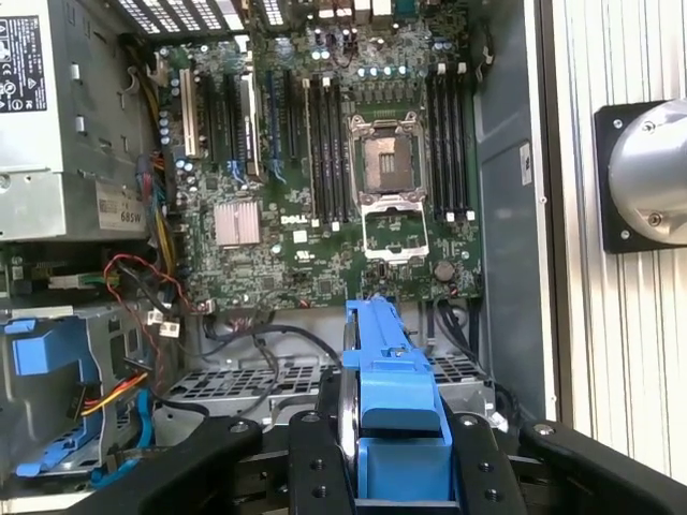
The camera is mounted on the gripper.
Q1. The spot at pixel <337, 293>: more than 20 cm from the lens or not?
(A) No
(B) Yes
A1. B

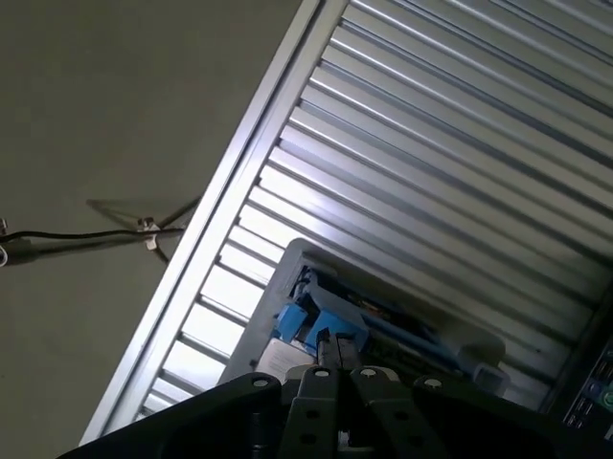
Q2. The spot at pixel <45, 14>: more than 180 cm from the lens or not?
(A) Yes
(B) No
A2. B

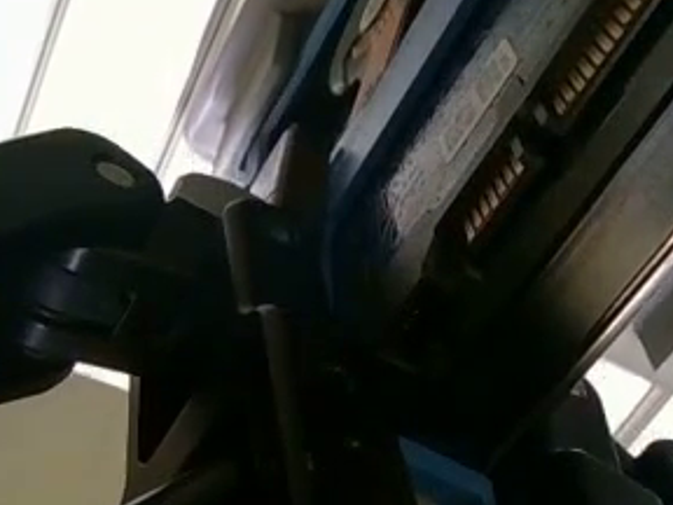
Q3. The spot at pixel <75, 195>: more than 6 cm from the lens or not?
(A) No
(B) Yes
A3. B

